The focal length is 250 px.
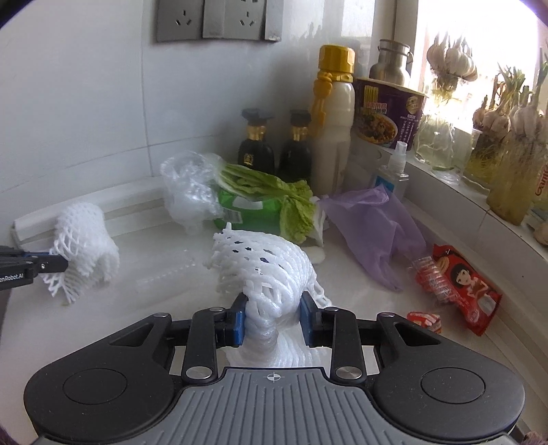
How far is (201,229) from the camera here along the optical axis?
0.318 metres

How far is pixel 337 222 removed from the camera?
0.323 metres

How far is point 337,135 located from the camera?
325 mm

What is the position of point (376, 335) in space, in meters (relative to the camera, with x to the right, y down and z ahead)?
(0.035, 0.034, 0.080)

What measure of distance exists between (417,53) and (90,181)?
0.547m

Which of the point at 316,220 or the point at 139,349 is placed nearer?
the point at 139,349

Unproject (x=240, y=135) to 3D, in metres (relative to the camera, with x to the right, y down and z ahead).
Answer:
(-0.053, -0.152, 0.351)

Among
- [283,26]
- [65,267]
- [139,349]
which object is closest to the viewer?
[139,349]

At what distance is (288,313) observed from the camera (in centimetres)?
11.8

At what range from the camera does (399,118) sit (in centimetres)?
32.5

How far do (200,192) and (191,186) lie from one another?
0.041 ft

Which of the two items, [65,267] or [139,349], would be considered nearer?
[139,349]

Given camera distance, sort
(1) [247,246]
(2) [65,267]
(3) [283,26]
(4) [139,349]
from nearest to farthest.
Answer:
1. (4) [139,349]
2. (1) [247,246]
3. (2) [65,267]
4. (3) [283,26]

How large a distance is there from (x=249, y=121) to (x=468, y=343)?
378 mm

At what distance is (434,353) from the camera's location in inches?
2.27

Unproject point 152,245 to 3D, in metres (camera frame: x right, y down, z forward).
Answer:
(-0.158, 0.009, 0.299)

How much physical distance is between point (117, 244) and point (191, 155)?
15.4 centimetres

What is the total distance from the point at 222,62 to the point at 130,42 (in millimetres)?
129

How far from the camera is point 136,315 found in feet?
0.716

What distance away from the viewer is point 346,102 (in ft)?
1.004

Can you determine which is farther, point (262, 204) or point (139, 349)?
point (262, 204)

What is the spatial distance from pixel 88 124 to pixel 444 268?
46.3 cm

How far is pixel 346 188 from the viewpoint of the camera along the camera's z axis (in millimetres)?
366
